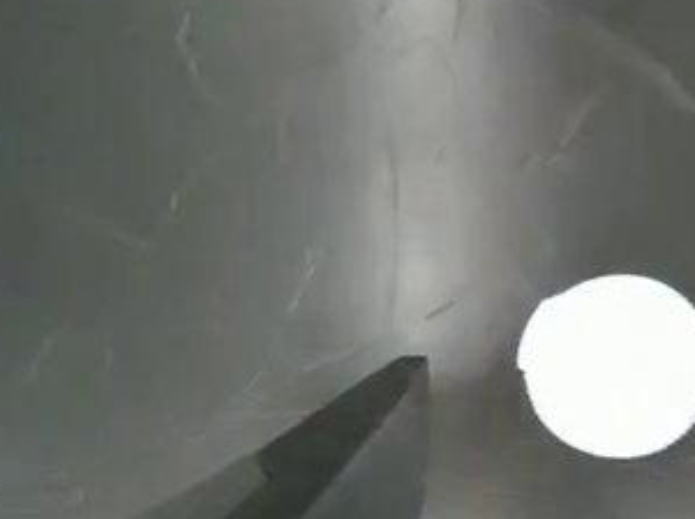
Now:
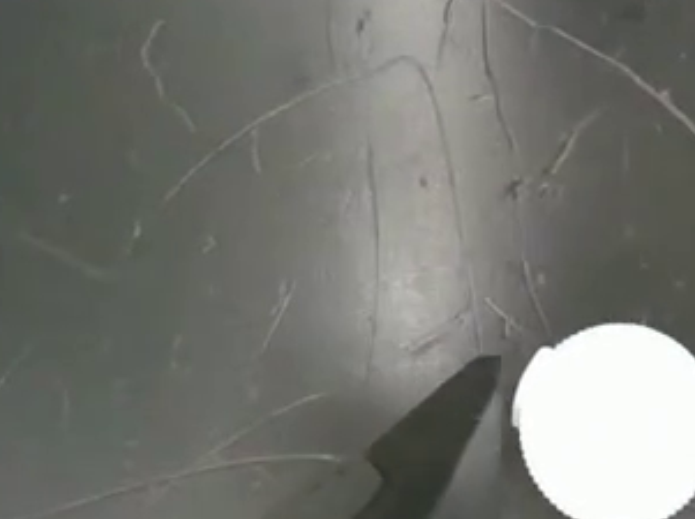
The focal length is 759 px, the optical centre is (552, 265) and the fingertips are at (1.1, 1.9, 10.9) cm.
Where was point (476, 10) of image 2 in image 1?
out of view
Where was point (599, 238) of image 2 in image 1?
[604, 207]
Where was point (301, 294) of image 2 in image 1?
[325, 261]
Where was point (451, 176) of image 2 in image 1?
[466, 151]
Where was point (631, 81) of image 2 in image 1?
[634, 63]
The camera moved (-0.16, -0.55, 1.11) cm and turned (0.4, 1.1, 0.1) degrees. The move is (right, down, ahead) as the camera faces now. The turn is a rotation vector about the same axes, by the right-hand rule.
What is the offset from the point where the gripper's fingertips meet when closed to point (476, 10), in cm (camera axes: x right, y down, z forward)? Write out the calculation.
Same point in image 1: out of view, so can't triangulate
Depth by eye ≈ 16.8 cm
Right of the camera = (x − centre x) × depth / focal length = (476 − 552) × 16.8 / 759 = -1.7 cm
Down from the camera = (y − centre y) × depth / focal length = (10 − 265) × 16.8 / 759 = -5.6 cm
Offset = (right, down, depth) − fingertips = (-1.7, -5.6, 16.8) − (1.1, 1.9, 10.9) = (-2.8, -7.5, 5.9) cm
Between the fingers? no
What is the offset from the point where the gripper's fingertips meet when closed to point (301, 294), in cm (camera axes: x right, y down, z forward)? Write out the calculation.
Same point in image 1: (325, 261)
Lens distortion: small
Without the rotation = (325, 261) rotated by (-0.4, -1.1, -0.1) degrees = (309, 267)
Shift in y = 267 − 294 = -27 px
Pixels from centre = 267 − 265 = 2 px
Depth = (focal length × move down − pixels from centre × move ahead) / shift = (759 × (-0.55) − 2 × 1.11) / (-27) = (-417.45 − 2.22) / (-27) = -419.67 / (-27) = 15.5 cm
Right of the camera = (x − centre x) × depth / focal length = (301 − 552) × 15.5 / 759 = -5.1 cm
Down from the camera = (y − centre y) × depth / focal length = (294 − 265) × 15.5 / 759 = 0.6 cm
Offset = (right, down, depth) − fingertips = (-5.1, 0.6, 15.5) − (1.1, 1.9, 10.9) = (-6.2, -1.3, 4.6) cm
Between the fingers? no
